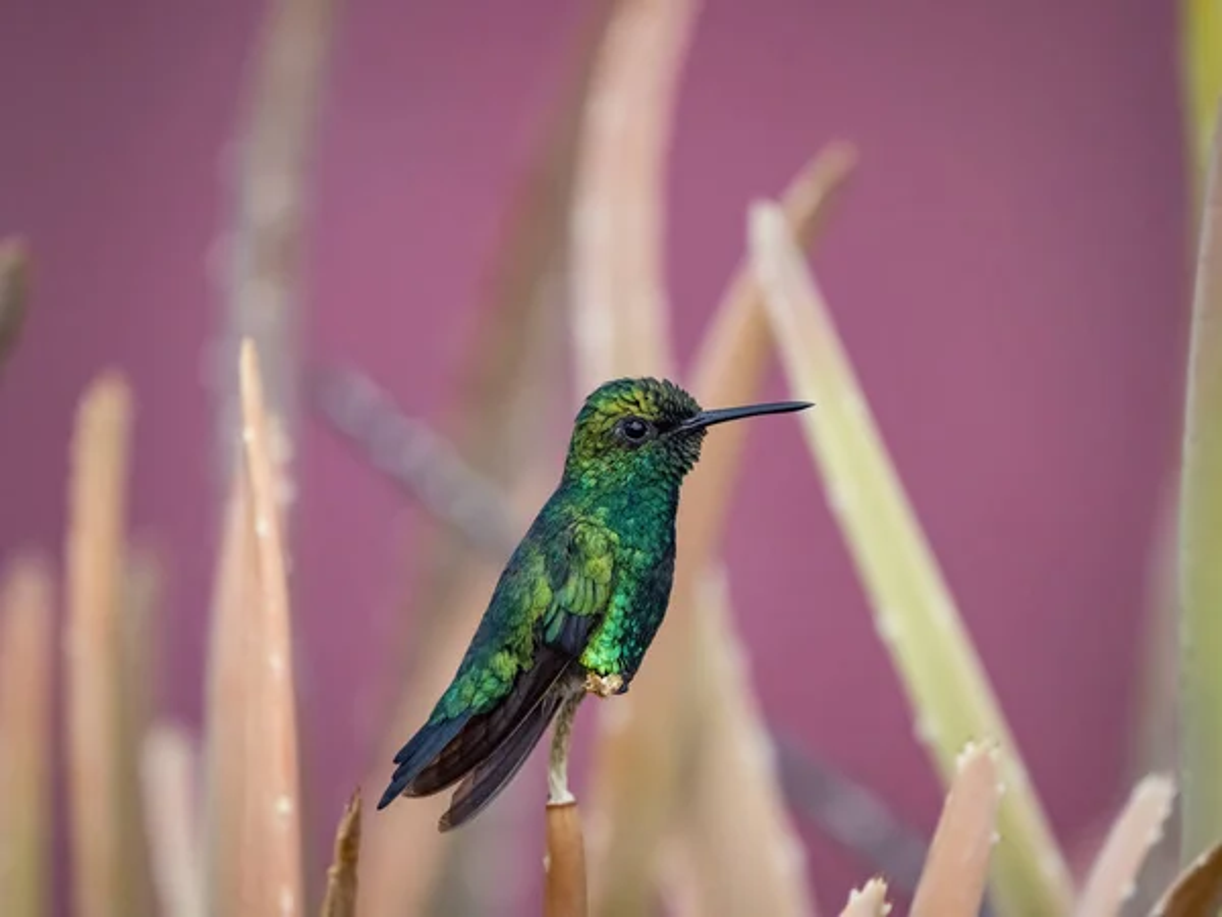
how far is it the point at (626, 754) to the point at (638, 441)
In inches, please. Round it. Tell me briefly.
4 in
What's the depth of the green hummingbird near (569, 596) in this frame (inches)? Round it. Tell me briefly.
The depth is 9 in.
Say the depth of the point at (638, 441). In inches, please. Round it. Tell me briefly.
Somewhere near 10 in.
